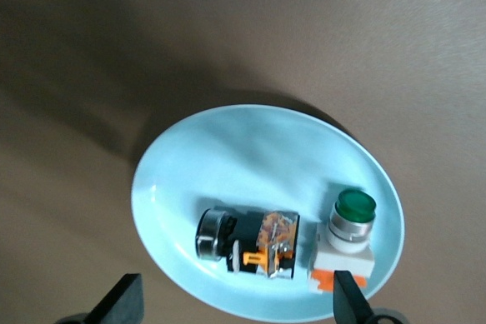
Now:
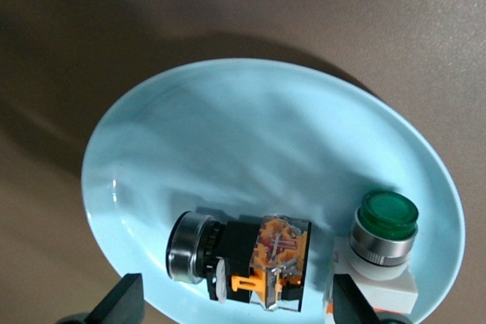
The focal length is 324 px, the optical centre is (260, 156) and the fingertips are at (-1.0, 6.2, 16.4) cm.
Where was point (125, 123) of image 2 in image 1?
[166, 146]
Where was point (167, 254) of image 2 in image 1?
[197, 239]
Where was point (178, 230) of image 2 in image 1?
[204, 222]
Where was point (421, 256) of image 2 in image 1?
[379, 237]
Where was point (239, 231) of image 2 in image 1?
[247, 221]
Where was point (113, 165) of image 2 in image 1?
[154, 176]
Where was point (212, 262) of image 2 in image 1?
[229, 243]
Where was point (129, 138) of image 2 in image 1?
[167, 157]
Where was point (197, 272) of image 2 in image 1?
[218, 252]
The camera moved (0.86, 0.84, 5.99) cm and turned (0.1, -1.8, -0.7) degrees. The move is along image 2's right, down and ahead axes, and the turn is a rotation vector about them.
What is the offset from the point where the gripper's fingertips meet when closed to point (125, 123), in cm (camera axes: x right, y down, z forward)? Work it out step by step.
Same point in image 1: (166, 146)
Lens distortion: small
With the camera's turn undone = (166, 146) rotated by (-0.1, 1.8, 0.7) degrees = (177, 146)
Shift in x = 177 - 125 = 52 px
Pixels from centre = 177 - 260 = -83 px
Depth = (focal length * move right - pixels from centre * move ahead) / shift = (324 * 0.86 - (-83) * 5.99) / 52 = (278.64 - (-497.17)) / 52 = 775.81 / 52 = 14.9 cm
Right of the camera = (x - centre x) * depth / focal length = (125 - 260) * 14.9 / 324 = -6.2 cm
Down from the camera = (y - centre y) * depth / focal length = (123 - 156) * 14.9 / 324 = -1.5 cm
Offset = (right, down, depth) - fingertips = (-6.2, -1.5, 14.9) - (-1.0, 6.2, 16.4) = (-5.2, -7.7, -1.5) cm
Would closing now pinch that exact spot? no
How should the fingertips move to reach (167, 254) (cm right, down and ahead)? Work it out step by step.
Same point in image 1: (197, 239)
Lens distortion: small
With the camera's turn undone = (197, 239) rotated by (-0.1, 1.8, 0.7) degrees = (206, 238)
Shift in x = 206 - 167 = 39 px
Pixels from centre = 206 - 260 = -54 px
Depth = (focal length * move right - pixels from centre * move ahead) / shift = (324 * 0.86 - (-54) * 5.99) / 39 = (278.64 - (-323.46)) / 39 = 602.1 / 39 = 15.4 cm
Right of the camera = (x - centre x) * depth / focal length = (167 - 260) * 15.4 / 324 = -4.4 cm
Down from the camera = (y - centre y) * depth / focal length = (254 - 156) * 15.4 / 324 = 4.7 cm
Offset = (right, down, depth) - fingertips = (-4.4, 4.7, 15.4) - (-1.0, 6.2, 16.4) = (-3.4, -1.5, -1.0) cm
Would closing now pinch that exact spot? maybe
